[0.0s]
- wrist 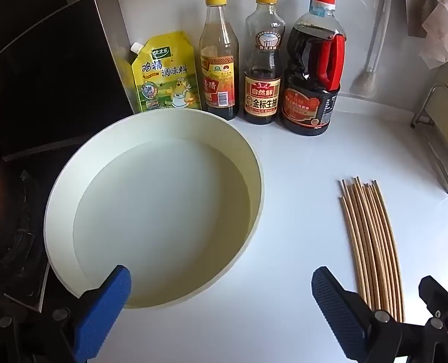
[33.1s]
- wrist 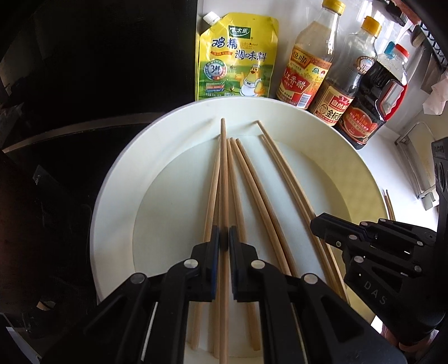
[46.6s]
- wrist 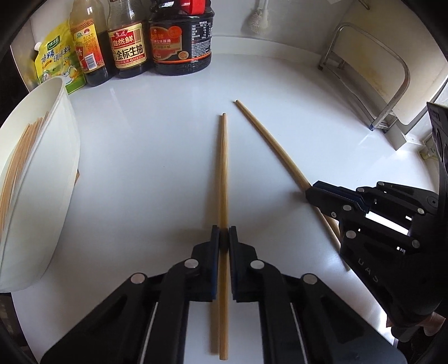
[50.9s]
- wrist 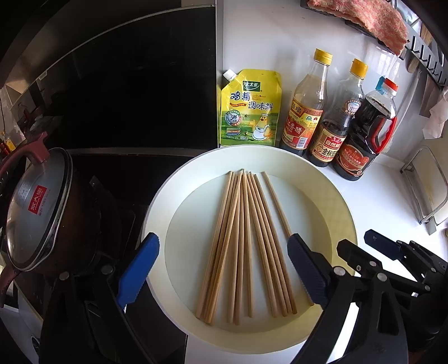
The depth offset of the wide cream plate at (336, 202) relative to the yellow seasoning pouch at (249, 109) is -10.1 centimeters.
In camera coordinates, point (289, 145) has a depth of 33.7 centimeters.
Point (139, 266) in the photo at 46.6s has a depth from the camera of 11.3 centimeters.
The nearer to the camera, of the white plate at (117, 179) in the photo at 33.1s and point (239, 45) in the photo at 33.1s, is the white plate at (117, 179) in the photo at 33.1s.
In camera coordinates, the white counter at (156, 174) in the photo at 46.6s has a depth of 14.8 centimeters.
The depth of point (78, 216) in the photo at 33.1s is 16.3 centimeters.
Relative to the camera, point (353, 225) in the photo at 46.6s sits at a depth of 9.0 centimeters.
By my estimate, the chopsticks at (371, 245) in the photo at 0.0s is 26.1 centimeters from the camera.
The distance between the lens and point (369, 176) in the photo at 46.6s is 17.7 centimeters.
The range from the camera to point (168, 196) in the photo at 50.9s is 23.6 centimeters.
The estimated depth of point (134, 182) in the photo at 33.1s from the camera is 14.7 centimeters.
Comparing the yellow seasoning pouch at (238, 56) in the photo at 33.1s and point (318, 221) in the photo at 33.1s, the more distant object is the yellow seasoning pouch at (238, 56) in the photo at 33.1s.
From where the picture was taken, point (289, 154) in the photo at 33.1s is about 21.4 centimeters away.
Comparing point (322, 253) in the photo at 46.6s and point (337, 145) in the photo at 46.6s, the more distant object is point (337, 145) in the photo at 46.6s.
